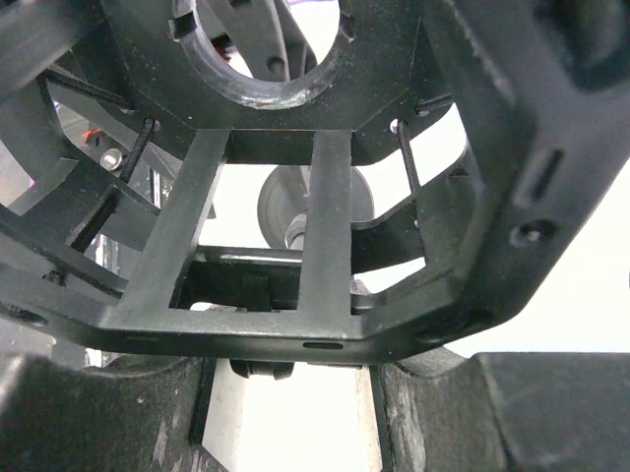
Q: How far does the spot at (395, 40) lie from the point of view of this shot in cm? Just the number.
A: 8.3
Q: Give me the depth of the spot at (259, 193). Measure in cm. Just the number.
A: 41.4
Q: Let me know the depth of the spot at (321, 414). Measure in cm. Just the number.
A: 3.1
